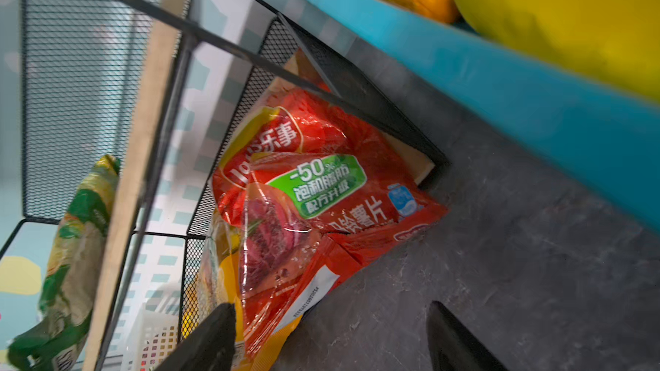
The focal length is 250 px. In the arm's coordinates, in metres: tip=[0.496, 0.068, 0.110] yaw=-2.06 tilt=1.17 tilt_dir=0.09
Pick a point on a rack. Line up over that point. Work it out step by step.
Rack: at (63, 93)
Spot straight below the gripper: (456, 309)
Offset right in the picture ≈ -0.263 m
Offset up in the picture ≈ 0.199 m
Picture right, in the arm's axes = (cos(yaw), sin(yaw)) = (cos(-2.06), sin(-2.06)) = (-0.470, -0.883)
Picture up, in the arm's axes = (-sin(yaw), cos(yaw)) = (0.883, -0.470)
Move = offset right × picture right + offset up × picture up = -0.263 × (-0.470, -0.883) + 0.199 × (0.883, -0.470) = (0.299, 0.139) m
New position = tip + move = (0.496, 0.068) + (0.299, 0.139) = (0.795, 0.207) m
Distance to move = √(0.299² + 0.139²) = 0.330 m
Lined up to begin with (within 0.02 m)? 0.330 ≥ 0.02, so no
